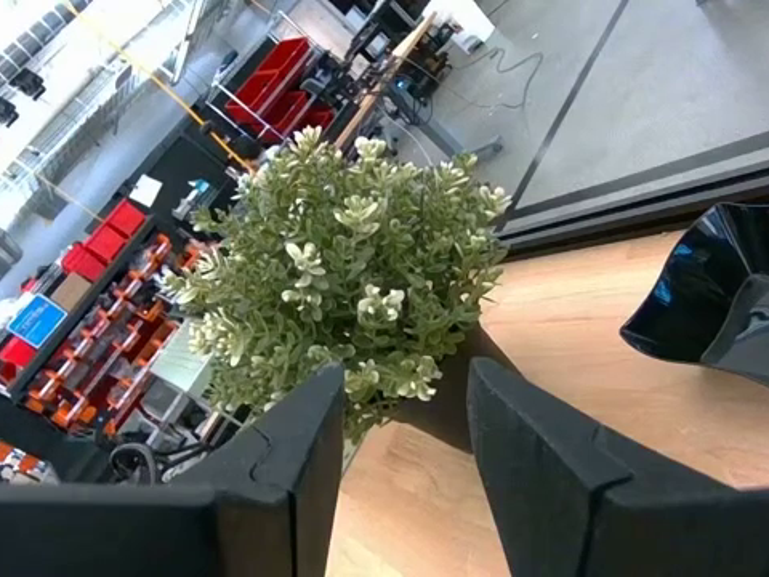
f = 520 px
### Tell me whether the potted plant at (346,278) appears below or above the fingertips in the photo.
Above

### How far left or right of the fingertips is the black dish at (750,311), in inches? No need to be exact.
7 to the right

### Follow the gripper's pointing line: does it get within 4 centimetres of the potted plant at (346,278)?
Yes

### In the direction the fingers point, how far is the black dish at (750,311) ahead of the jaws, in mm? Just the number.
135

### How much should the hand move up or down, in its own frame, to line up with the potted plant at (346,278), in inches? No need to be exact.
1 down

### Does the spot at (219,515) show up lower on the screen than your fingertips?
Yes

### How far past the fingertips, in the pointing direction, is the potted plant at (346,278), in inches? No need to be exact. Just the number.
5

